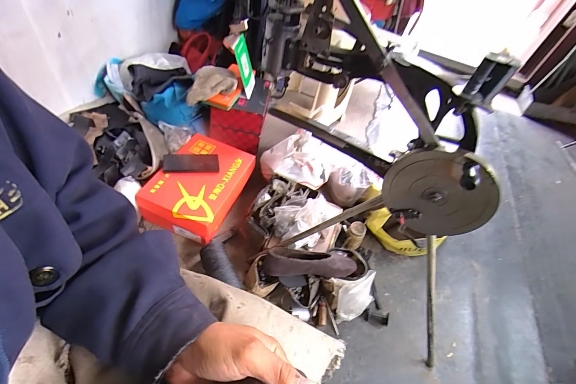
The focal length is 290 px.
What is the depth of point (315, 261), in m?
0.721
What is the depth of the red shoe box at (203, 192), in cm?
89.7
